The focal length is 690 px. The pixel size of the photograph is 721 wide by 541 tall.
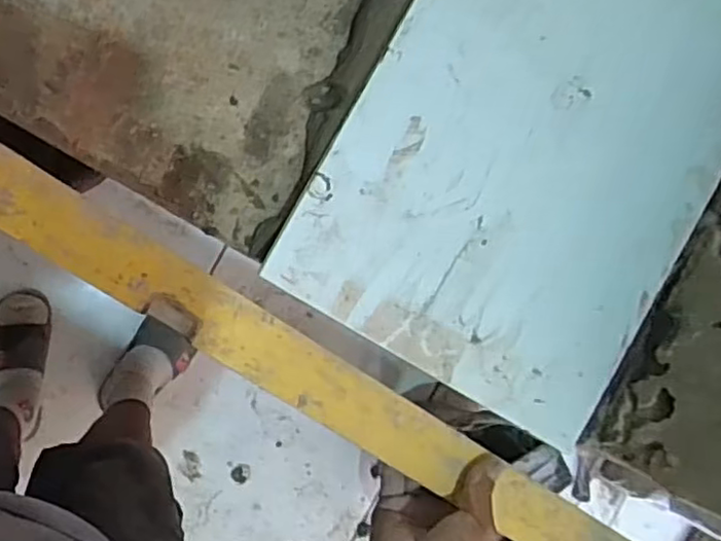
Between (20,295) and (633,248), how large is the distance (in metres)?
0.885

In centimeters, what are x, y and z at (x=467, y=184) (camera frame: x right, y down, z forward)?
(7.7, -6.8, 56.0)

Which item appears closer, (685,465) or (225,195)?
(225,195)

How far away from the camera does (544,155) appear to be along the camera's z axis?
23.19 inches

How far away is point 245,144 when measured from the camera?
0.514 metres

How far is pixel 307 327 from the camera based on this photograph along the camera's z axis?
1285mm

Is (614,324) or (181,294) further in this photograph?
(614,324)

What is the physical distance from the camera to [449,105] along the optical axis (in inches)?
21.54

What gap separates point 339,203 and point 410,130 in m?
0.079

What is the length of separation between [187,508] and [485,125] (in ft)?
3.154

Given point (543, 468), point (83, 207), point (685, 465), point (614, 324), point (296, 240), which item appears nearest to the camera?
point (83, 207)

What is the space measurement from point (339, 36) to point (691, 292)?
1.179 feet

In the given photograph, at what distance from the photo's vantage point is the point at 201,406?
122.1 centimetres

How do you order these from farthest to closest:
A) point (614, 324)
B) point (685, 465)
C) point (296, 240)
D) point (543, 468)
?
point (543, 468) → point (614, 324) → point (685, 465) → point (296, 240)

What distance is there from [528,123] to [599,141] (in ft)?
0.215

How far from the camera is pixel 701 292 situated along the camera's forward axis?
2.056 feet

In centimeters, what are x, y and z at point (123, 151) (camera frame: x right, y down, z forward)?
(-17.6, -8.8, 48.1)

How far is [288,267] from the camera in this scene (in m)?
0.509

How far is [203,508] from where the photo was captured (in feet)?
4.086

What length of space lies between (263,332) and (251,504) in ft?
2.896

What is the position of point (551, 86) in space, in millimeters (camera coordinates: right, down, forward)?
(146, -149, 588)

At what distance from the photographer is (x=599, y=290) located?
2.042 ft

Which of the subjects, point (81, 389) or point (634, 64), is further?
point (81, 389)
